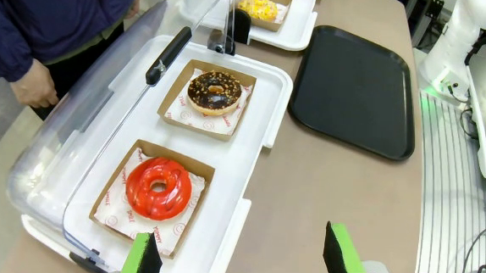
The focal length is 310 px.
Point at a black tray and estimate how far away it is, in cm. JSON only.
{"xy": [351, 91], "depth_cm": 58.9}
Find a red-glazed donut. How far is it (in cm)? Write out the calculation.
Pixel: (154, 205)
Endpoints: (126, 189), (190, 189)
Span in the image = 190 - 126 = 64 px
Physical span ≈ 8.9 cm
Distance = focal length * physical span / span in the image = 310 * 8.9 / 64 = 43.1 cm
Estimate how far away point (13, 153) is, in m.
1.413
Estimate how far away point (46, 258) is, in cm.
37.6
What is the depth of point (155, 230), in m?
0.404
